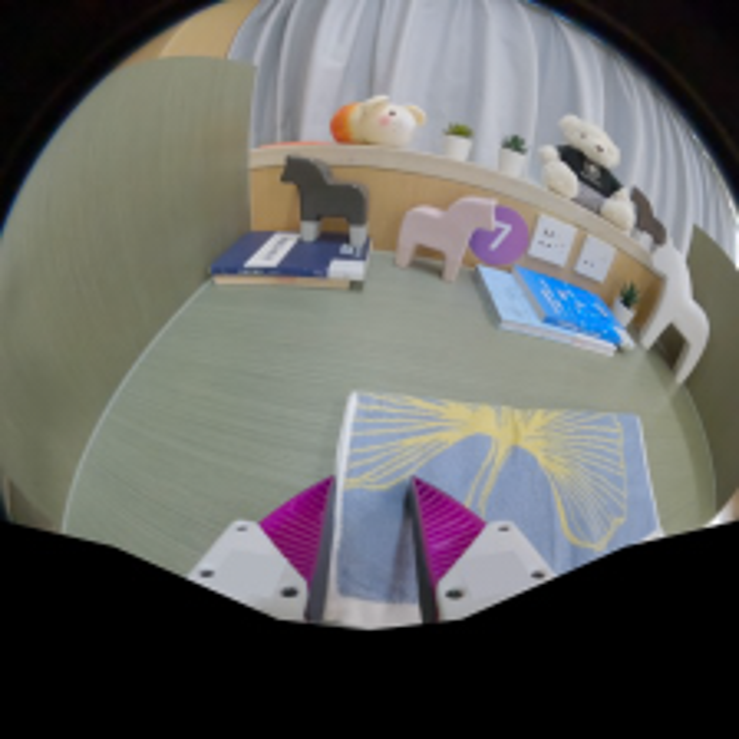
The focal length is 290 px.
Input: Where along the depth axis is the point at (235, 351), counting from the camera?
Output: 287 millimetres.
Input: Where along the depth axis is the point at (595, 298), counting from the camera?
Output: 447 millimetres.
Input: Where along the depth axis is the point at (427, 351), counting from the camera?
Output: 313 millimetres.
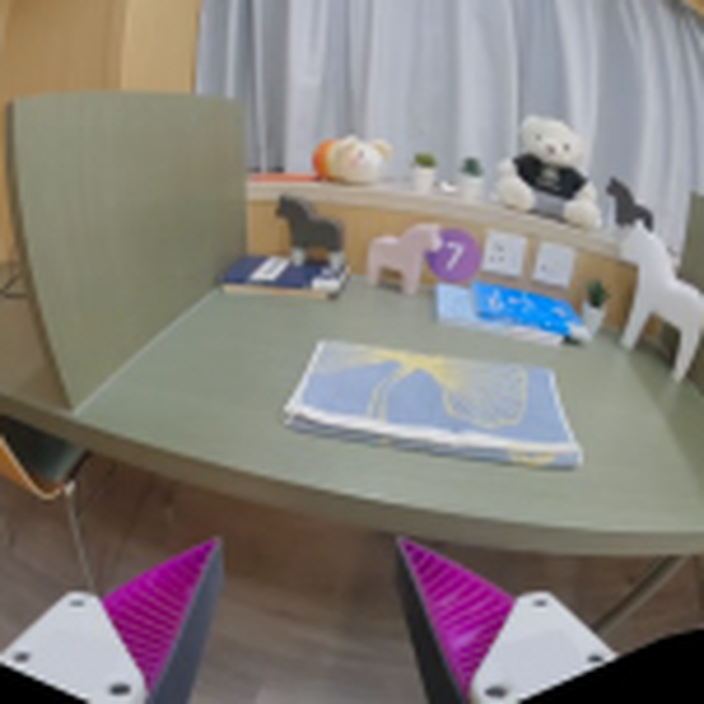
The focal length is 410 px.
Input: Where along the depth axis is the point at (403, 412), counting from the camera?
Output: 473 millimetres.
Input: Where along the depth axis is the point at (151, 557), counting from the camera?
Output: 1028 millimetres.
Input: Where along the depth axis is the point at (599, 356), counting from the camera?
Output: 677 millimetres.
